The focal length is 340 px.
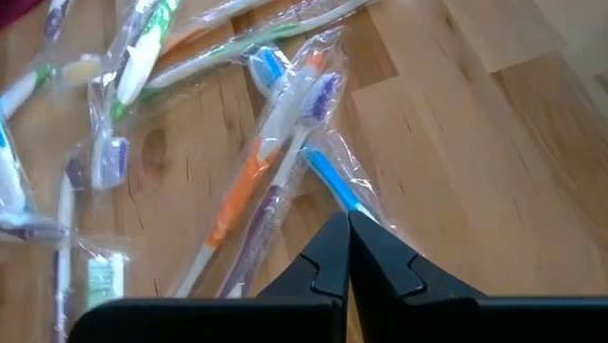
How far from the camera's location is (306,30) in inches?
8.48

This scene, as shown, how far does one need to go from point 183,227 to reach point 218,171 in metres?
0.035

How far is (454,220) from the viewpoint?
0.502ft

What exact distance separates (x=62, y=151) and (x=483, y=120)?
0.820 ft

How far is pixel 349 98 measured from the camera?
19.0cm

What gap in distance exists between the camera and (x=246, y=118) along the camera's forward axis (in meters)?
0.201

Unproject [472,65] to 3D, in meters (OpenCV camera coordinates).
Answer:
(0.091, -0.057, 0.179)

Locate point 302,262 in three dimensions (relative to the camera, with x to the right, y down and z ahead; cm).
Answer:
(0.0, 1.9, 7.1)

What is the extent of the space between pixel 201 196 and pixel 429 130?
0.412 ft

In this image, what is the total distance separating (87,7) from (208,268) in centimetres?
24.0

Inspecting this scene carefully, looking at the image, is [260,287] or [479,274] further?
[260,287]

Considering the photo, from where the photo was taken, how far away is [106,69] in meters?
0.210

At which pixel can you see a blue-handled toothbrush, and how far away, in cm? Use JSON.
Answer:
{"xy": [329, 180], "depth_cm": 16.7}

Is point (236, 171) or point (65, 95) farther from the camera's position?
point (65, 95)

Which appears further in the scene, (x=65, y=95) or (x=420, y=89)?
(x=65, y=95)

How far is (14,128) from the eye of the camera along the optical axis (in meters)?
0.240

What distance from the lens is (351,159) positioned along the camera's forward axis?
17.6cm

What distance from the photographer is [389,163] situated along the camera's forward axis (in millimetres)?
170
